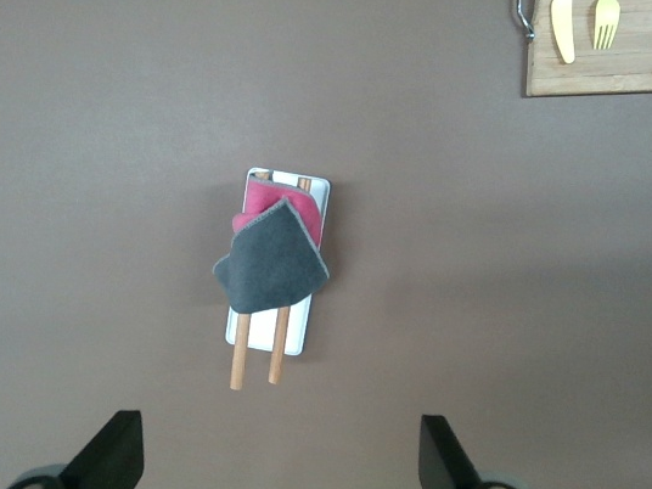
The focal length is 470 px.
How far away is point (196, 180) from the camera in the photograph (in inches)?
23.84

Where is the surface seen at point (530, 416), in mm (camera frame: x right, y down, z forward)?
(283, 238, 648)

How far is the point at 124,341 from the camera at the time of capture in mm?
642

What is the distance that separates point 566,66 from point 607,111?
79mm

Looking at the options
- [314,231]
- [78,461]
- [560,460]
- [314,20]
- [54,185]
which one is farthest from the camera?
[560,460]

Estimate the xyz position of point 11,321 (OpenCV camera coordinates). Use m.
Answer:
(-0.442, 0.108, 0.641)

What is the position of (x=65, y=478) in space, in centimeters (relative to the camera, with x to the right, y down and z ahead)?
(-6.4, 5.8, 11.1)

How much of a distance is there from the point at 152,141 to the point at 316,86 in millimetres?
219

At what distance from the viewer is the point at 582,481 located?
2.172 feet

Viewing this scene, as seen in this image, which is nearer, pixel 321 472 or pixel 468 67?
pixel 468 67

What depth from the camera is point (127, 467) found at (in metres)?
0.136

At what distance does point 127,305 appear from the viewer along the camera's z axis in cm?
63.4

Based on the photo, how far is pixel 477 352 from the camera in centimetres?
63.6

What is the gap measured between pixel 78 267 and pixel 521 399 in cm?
63.2

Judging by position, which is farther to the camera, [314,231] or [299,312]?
[299,312]

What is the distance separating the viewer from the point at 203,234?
0.617m

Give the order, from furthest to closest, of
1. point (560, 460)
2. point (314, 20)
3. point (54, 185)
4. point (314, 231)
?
1. point (560, 460)
2. point (54, 185)
3. point (314, 20)
4. point (314, 231)

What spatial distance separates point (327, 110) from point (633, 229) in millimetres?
414

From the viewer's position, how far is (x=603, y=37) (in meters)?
0.556

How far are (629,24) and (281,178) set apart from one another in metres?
0.440

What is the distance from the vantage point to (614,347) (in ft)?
2.068

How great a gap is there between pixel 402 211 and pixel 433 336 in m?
0.174

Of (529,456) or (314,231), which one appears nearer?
(314,231)
